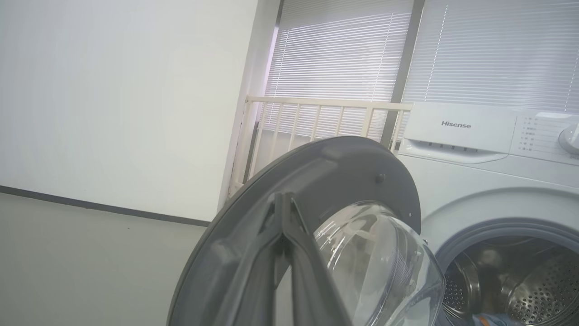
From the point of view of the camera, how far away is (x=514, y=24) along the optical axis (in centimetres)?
102.3

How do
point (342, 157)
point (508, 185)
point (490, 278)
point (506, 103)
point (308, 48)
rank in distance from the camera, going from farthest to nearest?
point (308, 48), point (506, 103), point (490, 278), point (508, 185), point (342, 157)

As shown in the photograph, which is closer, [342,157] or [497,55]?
[342,157]

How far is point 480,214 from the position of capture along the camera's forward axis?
0.449 m

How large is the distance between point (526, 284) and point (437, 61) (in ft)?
3.760

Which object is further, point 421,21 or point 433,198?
point 421,21

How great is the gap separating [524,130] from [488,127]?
0.059m

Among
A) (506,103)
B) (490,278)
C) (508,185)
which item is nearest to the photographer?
(508,185)

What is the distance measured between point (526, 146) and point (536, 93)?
987 millimetres

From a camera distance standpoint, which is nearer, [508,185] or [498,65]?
[508,185]

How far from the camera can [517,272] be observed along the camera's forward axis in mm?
655

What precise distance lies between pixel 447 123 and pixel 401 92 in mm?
1001

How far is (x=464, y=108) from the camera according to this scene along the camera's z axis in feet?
1.535

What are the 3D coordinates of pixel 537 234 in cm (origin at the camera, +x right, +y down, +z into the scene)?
(47.2, 11.6, 39.8)

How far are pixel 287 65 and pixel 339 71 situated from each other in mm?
462

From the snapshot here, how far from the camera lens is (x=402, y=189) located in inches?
13.58

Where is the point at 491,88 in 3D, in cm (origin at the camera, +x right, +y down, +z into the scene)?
(102.5, -43.7, 108.4)

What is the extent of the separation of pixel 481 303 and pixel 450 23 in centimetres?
138.6

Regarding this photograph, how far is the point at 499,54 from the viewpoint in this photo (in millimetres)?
1064

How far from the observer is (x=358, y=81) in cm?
151.2

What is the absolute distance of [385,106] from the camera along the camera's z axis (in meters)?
1.361

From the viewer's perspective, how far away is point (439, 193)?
478mm

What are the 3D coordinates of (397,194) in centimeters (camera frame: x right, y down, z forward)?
(16.2, 3.3, 33.6)
